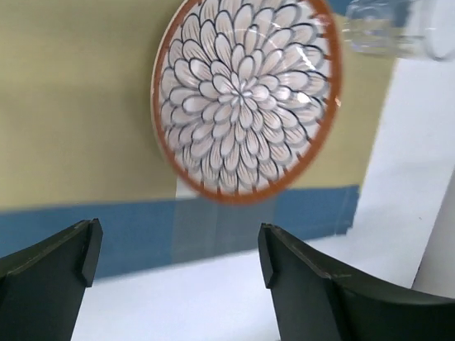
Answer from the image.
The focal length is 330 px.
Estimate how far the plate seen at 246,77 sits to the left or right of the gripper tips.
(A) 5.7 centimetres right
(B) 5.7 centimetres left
A

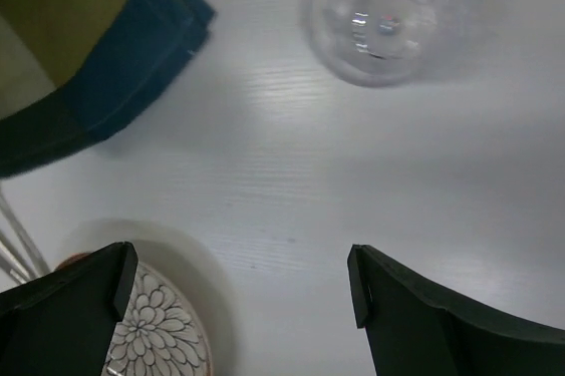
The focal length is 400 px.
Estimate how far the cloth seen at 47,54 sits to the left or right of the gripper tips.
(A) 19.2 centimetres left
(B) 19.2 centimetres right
A

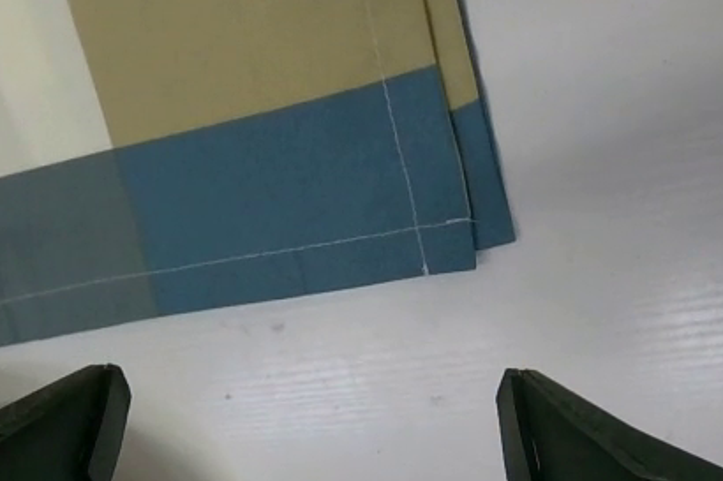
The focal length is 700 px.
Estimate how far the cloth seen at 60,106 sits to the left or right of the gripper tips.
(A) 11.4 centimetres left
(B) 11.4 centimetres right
A

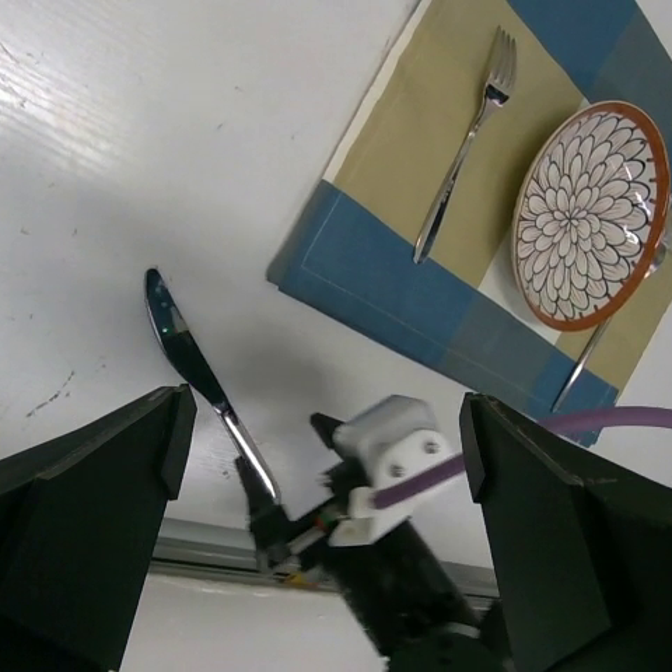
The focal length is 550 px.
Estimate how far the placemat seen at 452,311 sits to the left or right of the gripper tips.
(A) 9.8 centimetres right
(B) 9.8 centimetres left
A

